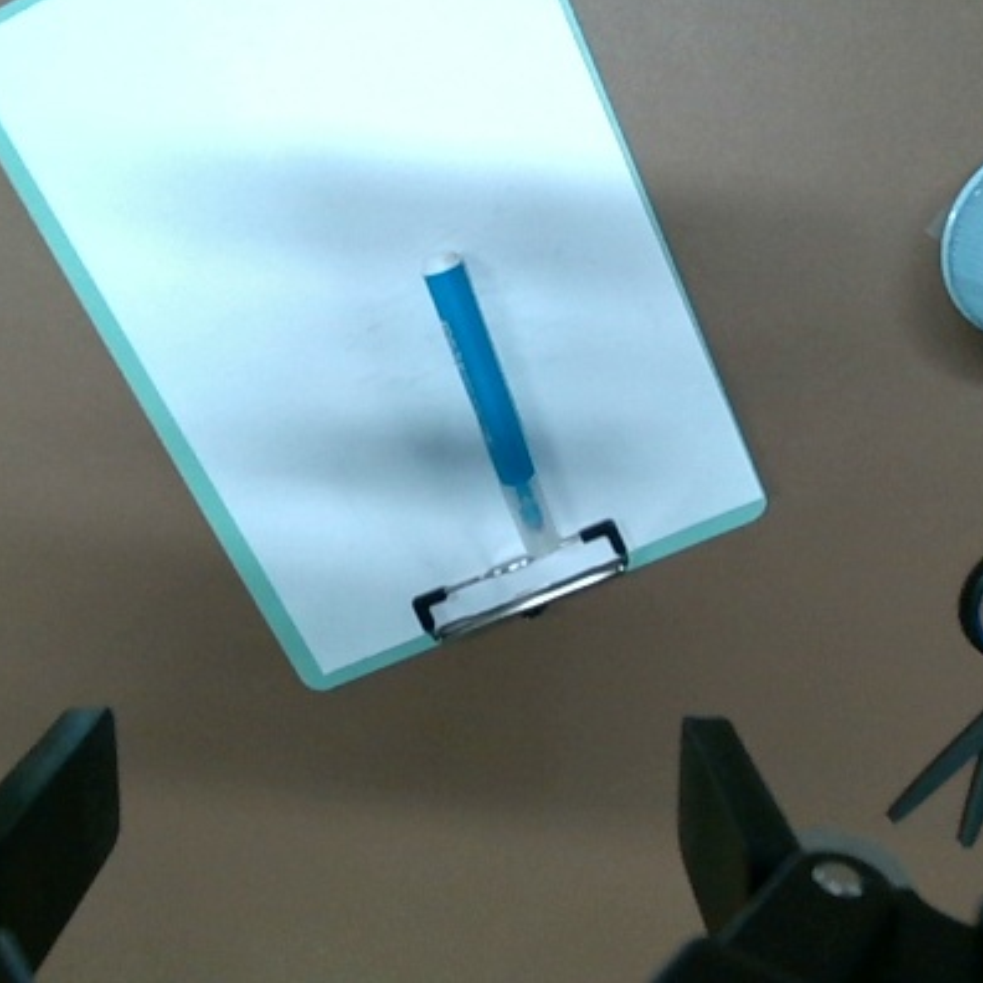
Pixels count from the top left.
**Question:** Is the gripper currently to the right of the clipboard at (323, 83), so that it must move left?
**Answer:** Yes

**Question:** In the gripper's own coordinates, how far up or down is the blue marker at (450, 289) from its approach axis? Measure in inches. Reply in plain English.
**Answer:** The TCP, moving up or down in the tool frame to center on the blue marker at (450, 289), needs to go 3 inches up.

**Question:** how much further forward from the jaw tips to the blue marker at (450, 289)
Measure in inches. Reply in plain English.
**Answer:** The axial distance from the jaws to the blue marker at (450, 289) is 9 inches.

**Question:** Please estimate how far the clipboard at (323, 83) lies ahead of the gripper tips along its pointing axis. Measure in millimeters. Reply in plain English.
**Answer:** The remaining forward travel before the fingers are even with the clipboard at (323, 83) is 218 millimeters.

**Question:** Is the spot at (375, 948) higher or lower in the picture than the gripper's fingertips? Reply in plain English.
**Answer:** The spot at (375, 948) is lower in the picture.

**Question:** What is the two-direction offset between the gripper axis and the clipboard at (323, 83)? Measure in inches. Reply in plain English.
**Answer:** Aligning the claw with the clipboard at (323, 83) in the tool frame takes 2 inches left and 6 inches up.

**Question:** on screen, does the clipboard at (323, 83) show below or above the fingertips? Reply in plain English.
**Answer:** In the photo, the clipboard at (323, 83) is above the fingertips.

